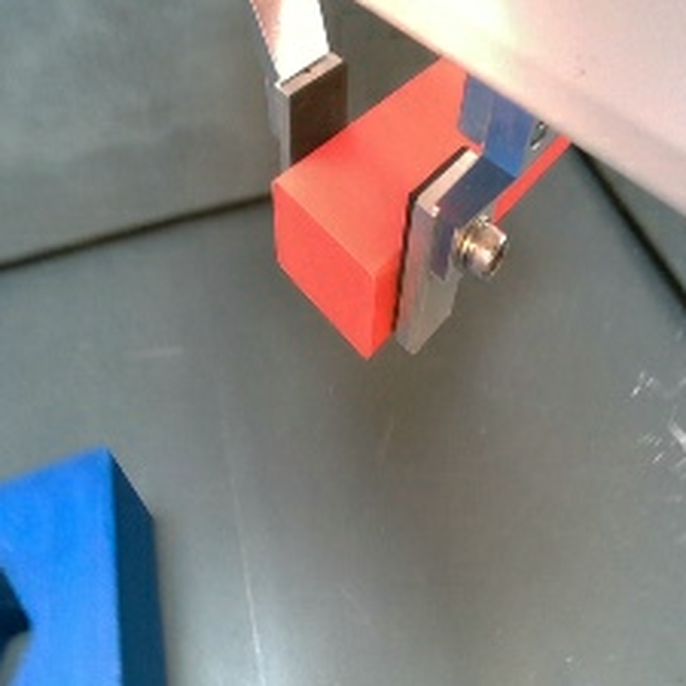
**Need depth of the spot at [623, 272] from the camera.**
27.7 cm

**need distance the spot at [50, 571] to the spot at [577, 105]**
16.8 cm

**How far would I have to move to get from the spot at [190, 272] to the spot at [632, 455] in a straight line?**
23.8 cm

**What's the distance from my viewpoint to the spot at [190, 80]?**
27.2 cm

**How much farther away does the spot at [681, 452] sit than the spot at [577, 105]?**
15.7 cm

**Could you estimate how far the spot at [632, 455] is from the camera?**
22.4 cm

